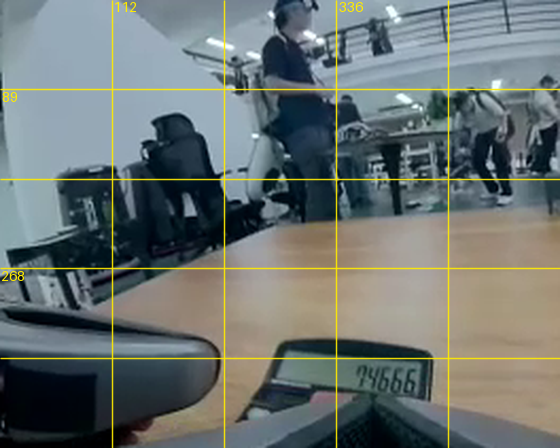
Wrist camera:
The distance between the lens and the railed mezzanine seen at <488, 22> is 15 feet.
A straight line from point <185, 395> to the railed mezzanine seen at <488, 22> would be 22 feet long.
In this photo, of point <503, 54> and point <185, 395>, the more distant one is point <503, 54>.
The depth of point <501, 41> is 15 feet.
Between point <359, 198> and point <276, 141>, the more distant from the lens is point <359, 198>.
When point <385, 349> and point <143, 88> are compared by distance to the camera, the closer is point <385, 349>.
